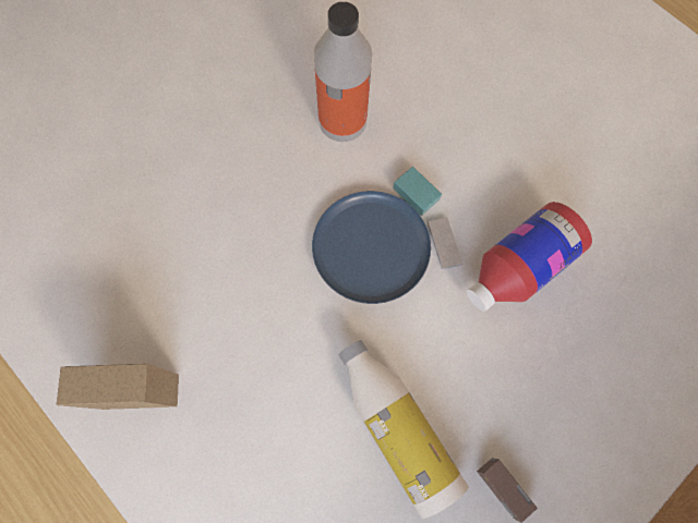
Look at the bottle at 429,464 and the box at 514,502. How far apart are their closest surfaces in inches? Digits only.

0.8

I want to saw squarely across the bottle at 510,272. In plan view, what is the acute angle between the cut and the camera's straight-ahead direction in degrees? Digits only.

38

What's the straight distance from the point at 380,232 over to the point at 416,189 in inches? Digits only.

2.7

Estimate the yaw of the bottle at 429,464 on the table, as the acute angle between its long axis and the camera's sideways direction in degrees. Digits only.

58

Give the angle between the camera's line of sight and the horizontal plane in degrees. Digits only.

73

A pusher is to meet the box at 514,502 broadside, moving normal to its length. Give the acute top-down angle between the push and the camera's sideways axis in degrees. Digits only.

40

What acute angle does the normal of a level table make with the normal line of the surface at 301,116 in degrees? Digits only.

0

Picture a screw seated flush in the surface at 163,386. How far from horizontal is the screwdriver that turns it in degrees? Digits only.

0

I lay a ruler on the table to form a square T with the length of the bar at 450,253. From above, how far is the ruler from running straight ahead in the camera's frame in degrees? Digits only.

76

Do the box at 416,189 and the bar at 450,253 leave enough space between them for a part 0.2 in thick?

Yes.

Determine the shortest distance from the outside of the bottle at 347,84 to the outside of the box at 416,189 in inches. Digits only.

3.2

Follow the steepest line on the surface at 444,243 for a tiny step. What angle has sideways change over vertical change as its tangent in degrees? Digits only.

90

